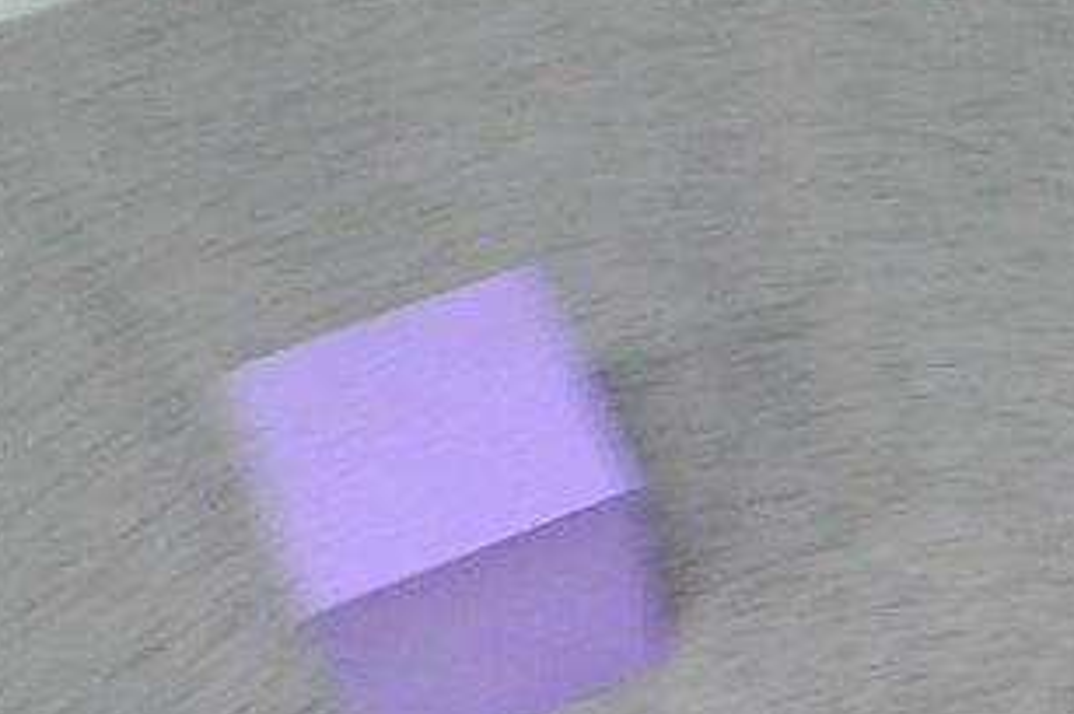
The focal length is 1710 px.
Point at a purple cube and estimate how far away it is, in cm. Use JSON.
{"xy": [453, 498], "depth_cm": 30.8}
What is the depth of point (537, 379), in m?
0.321
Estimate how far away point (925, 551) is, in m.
0.367
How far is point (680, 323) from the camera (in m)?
0.407
